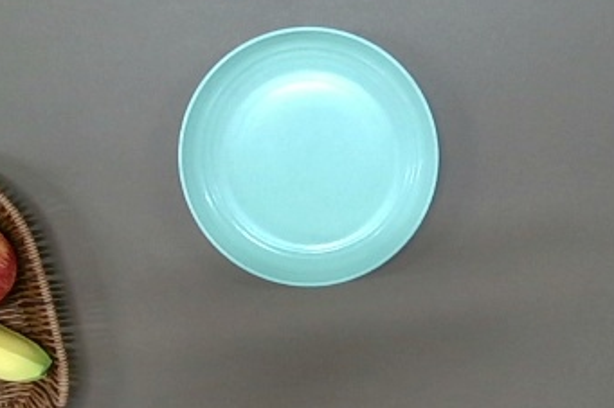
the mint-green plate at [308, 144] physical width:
197 mm.
